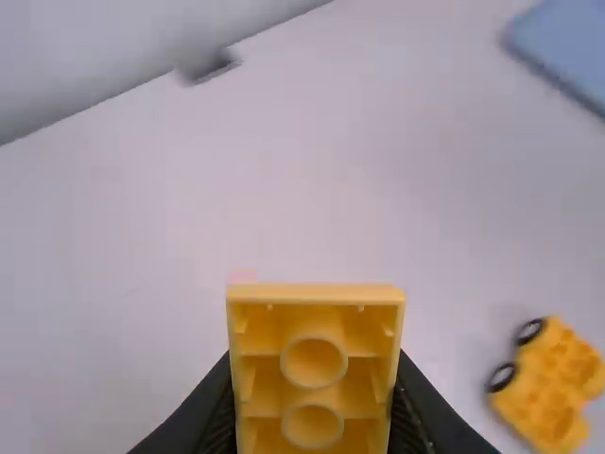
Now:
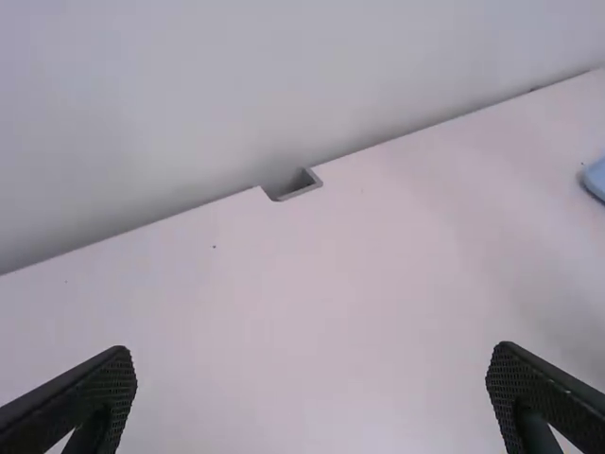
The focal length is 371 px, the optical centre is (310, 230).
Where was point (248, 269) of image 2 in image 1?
[171, 154]
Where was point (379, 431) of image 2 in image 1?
[309, 277]
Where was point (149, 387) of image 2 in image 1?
[89, 270]
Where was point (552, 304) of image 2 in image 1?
[466, 155]
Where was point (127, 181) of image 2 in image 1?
[16, 73]
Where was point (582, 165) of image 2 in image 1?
[505, 21]
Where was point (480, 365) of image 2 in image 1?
[399, 214]
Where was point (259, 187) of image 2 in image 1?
[174, 72]
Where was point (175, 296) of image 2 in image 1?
[99, 188]
